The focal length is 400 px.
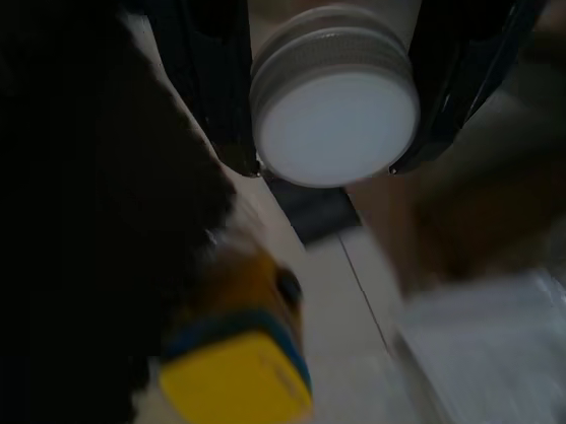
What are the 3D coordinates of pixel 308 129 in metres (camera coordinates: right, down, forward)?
(0.005, -0.016, 0.077)

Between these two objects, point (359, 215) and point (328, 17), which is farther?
point (359, 215)

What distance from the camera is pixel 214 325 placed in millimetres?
768

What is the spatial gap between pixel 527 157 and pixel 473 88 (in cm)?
90.9

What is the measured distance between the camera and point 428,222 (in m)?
0.839

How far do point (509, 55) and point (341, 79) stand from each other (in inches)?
1.10

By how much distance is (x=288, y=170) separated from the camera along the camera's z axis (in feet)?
0.285

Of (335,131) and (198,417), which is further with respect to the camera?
(198,417)

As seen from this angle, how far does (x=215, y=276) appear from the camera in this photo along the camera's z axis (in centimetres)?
81.8

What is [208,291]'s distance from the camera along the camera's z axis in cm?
81.1

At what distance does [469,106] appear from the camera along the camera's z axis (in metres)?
0.075

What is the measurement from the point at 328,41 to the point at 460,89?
25mm

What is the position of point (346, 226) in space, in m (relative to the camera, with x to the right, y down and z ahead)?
(0.134, 0.032, 0.854)

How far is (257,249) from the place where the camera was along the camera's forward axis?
0.859 m

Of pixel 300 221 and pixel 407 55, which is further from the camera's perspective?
pixel 300 221

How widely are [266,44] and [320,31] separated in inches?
0.50

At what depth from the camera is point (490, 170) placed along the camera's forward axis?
33.04 inches

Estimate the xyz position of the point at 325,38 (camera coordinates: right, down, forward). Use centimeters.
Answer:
(0.7, -3.0, 7.0)

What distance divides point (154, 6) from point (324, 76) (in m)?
0.029

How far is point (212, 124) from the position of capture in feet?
0.258
